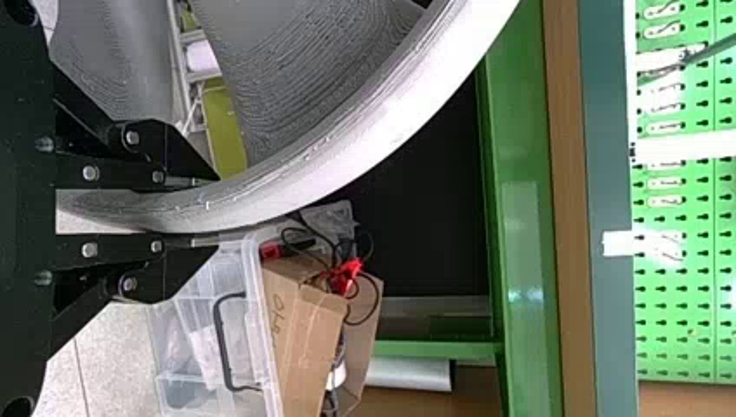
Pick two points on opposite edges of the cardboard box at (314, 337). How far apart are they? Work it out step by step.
True size ≈ 22.7 cm
Edge pixels: (273, 337), (374, 337)
Size in pixels = 374 - 273 = 101 px
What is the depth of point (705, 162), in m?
0.987
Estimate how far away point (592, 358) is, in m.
0.308
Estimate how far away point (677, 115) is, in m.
0.987
